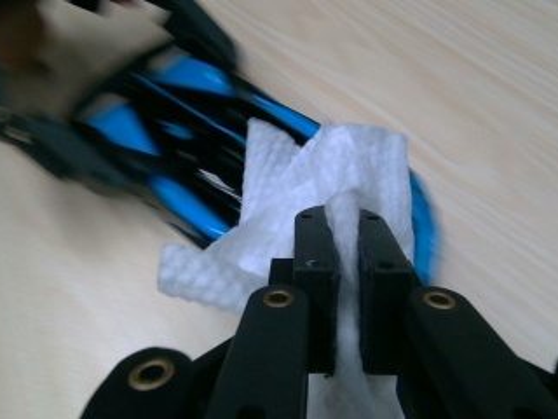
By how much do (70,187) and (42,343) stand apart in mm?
67

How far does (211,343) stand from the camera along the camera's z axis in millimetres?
130

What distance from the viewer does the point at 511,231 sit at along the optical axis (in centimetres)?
14.1

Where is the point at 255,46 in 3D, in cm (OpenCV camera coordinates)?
(-1.3, -9.1, 21.3)

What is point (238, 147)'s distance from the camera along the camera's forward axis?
15.0 centimetres

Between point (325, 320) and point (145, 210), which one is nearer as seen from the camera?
point (325, 320)

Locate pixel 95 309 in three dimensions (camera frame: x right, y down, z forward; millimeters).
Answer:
(-66, 36, 140)

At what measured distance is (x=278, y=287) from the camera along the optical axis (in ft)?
0.228

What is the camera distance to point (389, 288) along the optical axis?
0.228 feet

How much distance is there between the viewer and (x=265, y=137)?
14.1 cm

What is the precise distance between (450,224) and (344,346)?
3.56 inches

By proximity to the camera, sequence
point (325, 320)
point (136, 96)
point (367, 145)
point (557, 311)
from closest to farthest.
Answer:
point (325, 320)
point (367, 145)
point (557, 311)
point (136, 96)

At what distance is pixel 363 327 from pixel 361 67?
0.520ft

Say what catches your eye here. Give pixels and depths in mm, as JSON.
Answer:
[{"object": "white wipe", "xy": [325, 187], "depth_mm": 92}]

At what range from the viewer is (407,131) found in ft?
0.562

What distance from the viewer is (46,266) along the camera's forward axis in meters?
0.151

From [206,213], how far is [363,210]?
2.73 inches

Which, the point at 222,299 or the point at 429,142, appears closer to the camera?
the point at 222,299
